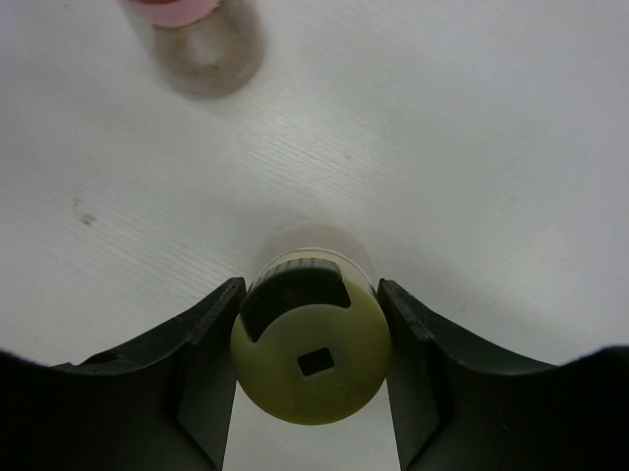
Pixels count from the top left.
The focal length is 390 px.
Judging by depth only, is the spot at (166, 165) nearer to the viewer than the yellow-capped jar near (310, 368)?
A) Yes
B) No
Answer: B
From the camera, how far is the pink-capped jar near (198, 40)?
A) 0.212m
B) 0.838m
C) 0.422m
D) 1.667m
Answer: A
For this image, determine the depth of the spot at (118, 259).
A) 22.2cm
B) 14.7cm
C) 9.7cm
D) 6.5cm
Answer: A
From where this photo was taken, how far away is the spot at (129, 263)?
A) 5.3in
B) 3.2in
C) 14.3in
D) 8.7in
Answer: D
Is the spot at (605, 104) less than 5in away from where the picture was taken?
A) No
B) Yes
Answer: A
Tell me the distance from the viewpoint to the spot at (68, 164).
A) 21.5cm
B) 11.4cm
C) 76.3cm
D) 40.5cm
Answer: A
